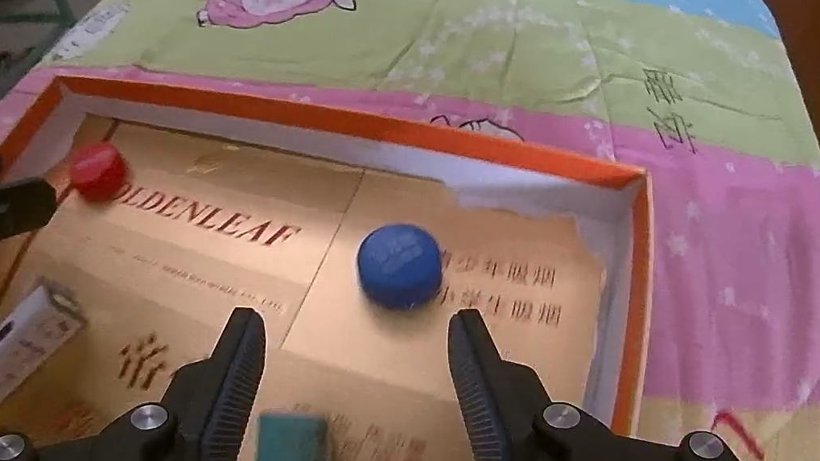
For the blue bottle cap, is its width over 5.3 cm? No.
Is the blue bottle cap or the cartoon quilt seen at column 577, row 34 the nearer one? The blue bottle cap.
